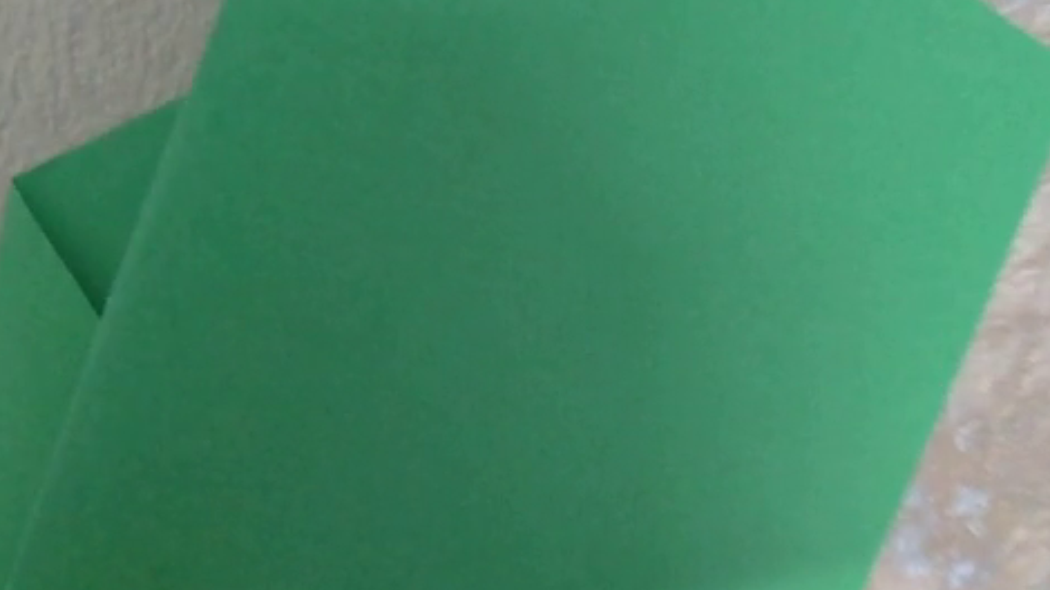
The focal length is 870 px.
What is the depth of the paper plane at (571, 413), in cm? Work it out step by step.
Physical size ≈ 10.5 cm
Endpoints: (8, 216), (887, 524)
Size in the image = √((887 − 8)² + (524 − 216)²) = 931 px
Depth = focal length × physical size / size in the image = 870 × 10.5 / 931 = 9.8 cm
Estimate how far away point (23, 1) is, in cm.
7.7
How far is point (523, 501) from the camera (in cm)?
9.6
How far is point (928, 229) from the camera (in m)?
0.105
